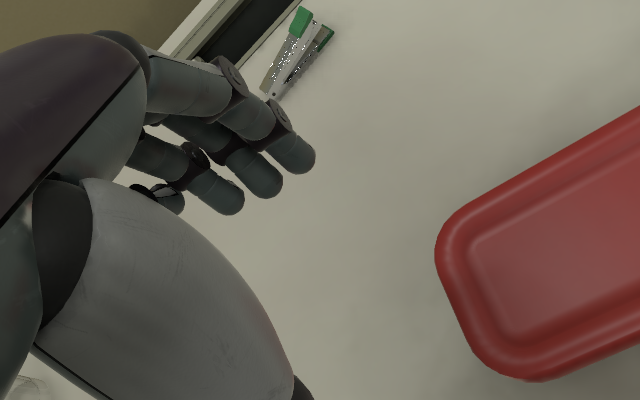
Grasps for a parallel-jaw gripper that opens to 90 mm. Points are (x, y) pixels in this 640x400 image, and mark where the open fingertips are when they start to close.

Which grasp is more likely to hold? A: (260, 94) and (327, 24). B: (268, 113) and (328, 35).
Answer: A

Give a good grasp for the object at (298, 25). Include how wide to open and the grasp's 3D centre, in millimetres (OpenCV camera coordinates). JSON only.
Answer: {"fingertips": [[263, 98], [326, 23]], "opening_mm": 90, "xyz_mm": [-24, -130, 534]}

